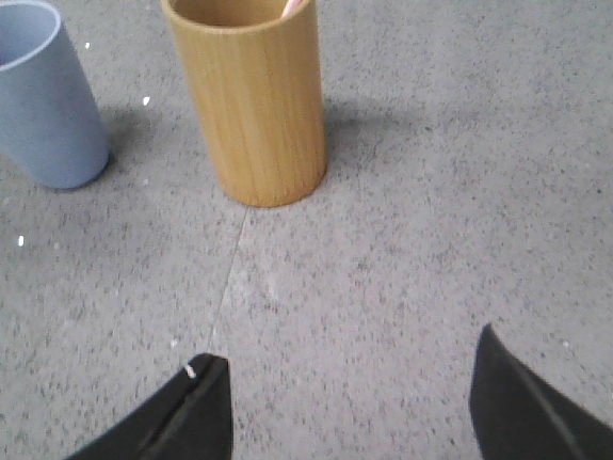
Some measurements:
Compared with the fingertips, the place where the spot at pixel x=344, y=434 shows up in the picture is lower.
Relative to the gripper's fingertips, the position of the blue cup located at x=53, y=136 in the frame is higher.
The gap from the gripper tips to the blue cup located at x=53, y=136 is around 30.1 centimetres.
